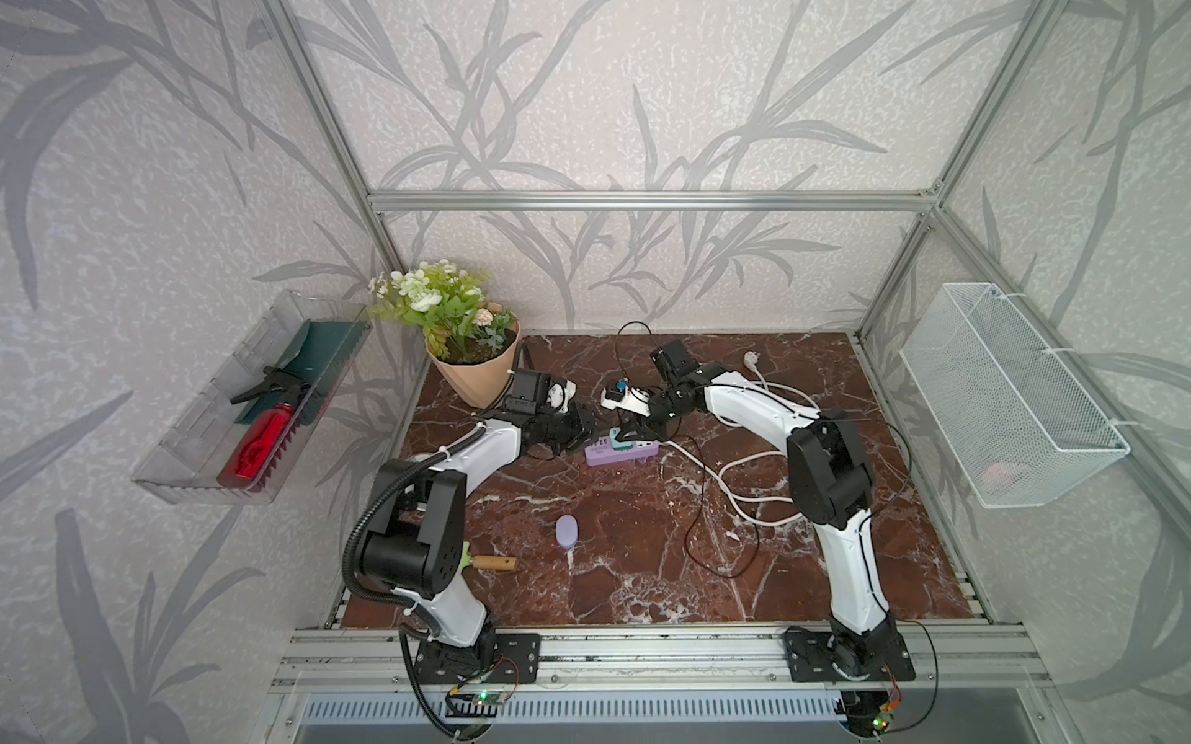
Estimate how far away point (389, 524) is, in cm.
47.5
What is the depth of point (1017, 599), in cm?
79.3
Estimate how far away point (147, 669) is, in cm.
54.5
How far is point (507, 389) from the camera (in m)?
0.755
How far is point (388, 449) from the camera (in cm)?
106.5
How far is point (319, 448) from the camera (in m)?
0.851
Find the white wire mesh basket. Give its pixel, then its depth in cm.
(1029, 439), 62.2 cm
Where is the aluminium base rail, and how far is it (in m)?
(968, 658), 0.763 m
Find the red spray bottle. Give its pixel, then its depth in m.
(263, 436), 0.613 m
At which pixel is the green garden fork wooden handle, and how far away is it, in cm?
(492, 562), 83.2 cm
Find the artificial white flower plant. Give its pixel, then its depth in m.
(445, 301), 0.887 m
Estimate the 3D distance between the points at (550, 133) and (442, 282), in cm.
35.7
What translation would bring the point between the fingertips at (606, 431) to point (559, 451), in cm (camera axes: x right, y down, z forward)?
-8.6, 3.0, -5.7
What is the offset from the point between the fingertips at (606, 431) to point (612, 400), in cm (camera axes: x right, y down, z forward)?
1.4, -6.8, -8.4
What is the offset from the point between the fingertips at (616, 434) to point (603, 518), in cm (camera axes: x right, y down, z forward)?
-2.7, 16.4, -1.1
